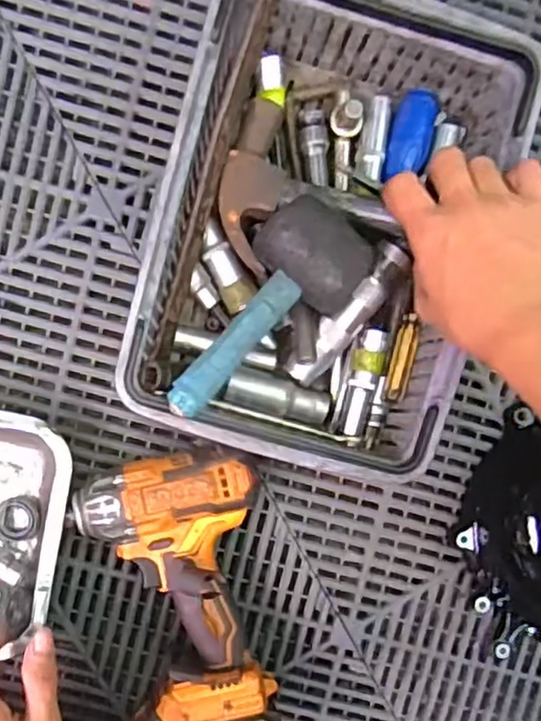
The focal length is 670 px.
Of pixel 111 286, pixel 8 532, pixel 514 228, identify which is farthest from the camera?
pixel 111 286

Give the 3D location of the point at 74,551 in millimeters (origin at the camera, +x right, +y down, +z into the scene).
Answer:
(-160, 157, 510)

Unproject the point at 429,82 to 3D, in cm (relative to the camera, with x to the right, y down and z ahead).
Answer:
(11.0, -19.3, 56.4)

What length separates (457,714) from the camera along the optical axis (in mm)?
553

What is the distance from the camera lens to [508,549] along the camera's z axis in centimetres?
54.5

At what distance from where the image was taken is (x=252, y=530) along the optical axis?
0.537 metres

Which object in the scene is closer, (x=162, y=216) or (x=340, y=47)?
(x=162, y=216)

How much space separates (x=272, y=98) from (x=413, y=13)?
0.334 feet

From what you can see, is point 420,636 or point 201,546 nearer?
point 201,546

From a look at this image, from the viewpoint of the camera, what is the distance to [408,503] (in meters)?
0.567

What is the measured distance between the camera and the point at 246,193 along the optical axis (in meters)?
0.510

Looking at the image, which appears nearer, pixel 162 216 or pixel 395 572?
pixel 162 216

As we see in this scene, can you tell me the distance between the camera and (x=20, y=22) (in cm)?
55.2

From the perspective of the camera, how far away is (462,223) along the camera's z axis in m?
0.455

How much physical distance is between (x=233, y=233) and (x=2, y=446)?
9.41 inches

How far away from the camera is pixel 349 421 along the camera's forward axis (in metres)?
0.529

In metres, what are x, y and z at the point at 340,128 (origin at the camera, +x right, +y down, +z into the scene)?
(0.046, -0.161, 0.548)

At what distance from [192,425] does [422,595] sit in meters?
0.263

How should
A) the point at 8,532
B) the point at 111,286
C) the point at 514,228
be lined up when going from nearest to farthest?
the point at 514,228 → the point at 8,532 → the point at 111,286

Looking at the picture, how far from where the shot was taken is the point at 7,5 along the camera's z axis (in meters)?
0.551

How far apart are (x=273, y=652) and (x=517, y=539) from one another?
0.707ft

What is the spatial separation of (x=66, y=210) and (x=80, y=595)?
1.010ft

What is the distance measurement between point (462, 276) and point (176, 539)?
0.259 m
